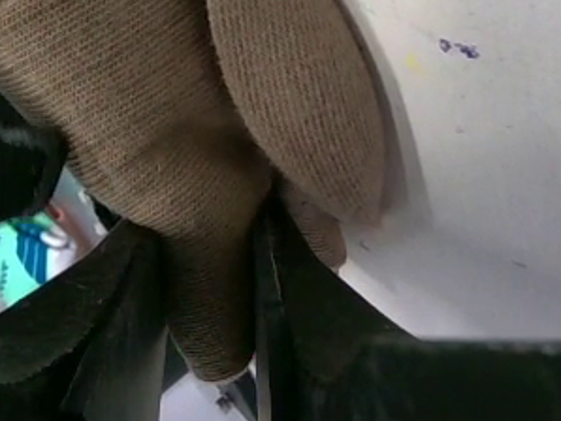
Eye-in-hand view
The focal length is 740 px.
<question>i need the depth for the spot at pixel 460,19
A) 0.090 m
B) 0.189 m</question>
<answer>A</answer>
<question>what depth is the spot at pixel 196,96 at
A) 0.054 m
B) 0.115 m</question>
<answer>B</answer>
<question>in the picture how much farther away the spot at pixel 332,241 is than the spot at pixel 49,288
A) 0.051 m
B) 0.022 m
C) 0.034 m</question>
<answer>A</answer>
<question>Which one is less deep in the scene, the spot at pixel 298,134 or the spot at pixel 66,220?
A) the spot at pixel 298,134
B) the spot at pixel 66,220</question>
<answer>A</answer>
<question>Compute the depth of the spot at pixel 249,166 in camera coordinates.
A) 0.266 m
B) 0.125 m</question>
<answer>B</answer>
